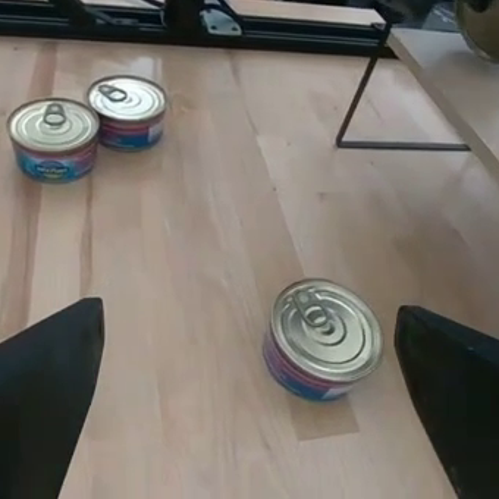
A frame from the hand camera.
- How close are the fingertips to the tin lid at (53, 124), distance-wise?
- 40.7 cm
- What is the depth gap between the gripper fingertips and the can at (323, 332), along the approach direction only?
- 20.4 cm
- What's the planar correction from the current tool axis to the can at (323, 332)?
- Right by 7.2 cm, down by 13.0 cm
